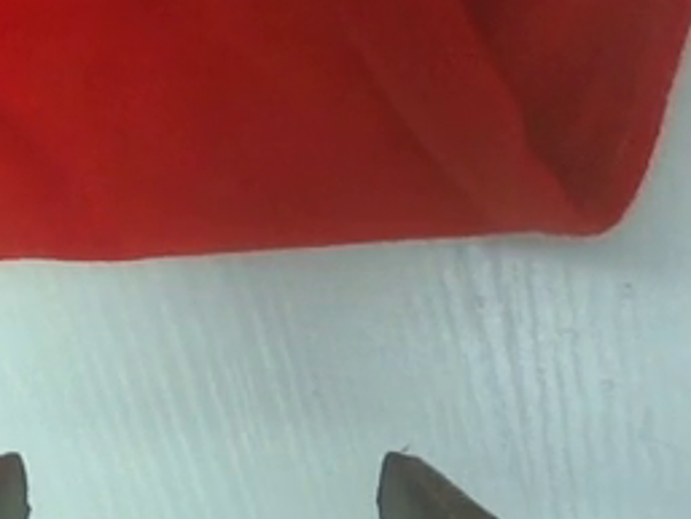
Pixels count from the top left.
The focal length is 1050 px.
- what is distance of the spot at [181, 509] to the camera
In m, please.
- 0.242 m
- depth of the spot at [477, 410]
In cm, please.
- 21.2 cm
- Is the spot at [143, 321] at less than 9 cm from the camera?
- no
